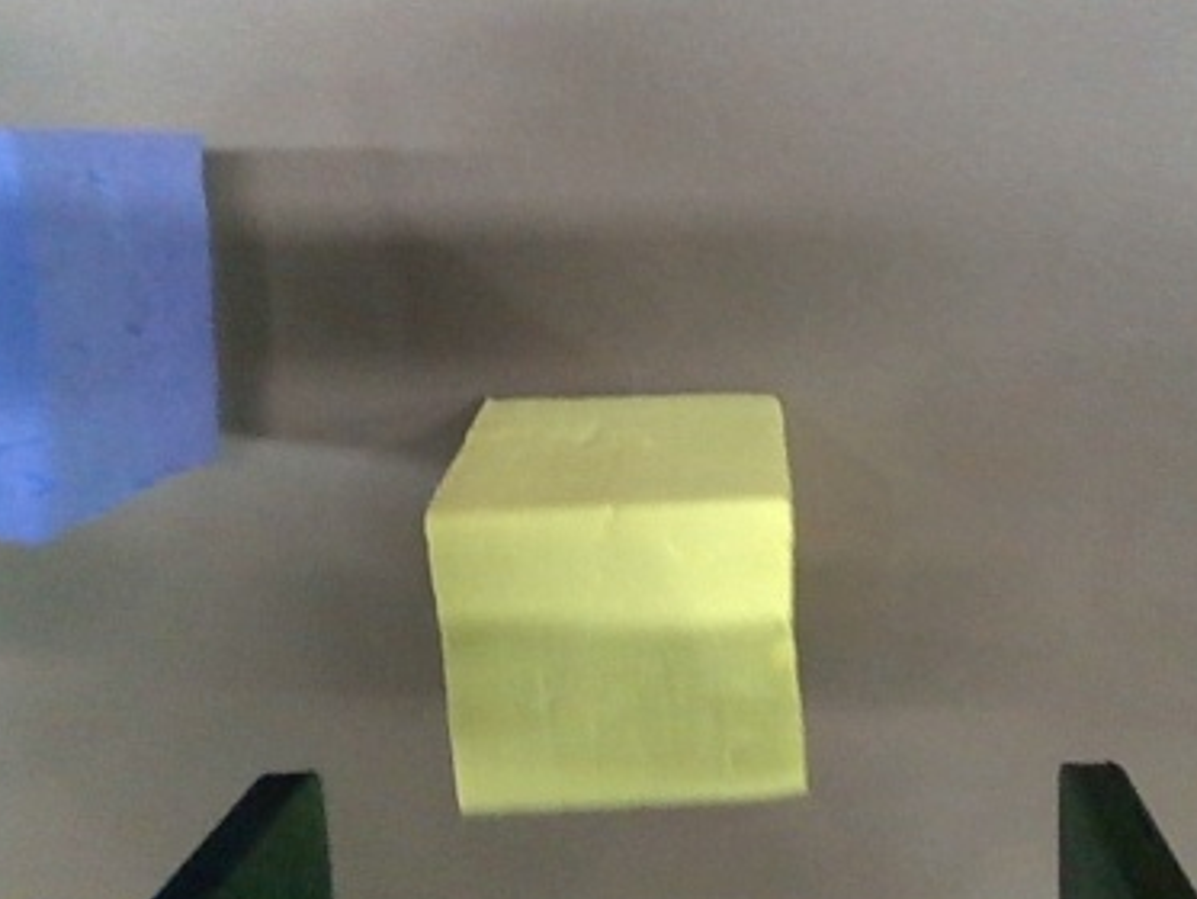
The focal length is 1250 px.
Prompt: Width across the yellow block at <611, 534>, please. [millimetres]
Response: About 54 millimetres across.

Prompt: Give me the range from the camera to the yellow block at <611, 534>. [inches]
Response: That's 7.4 inches.

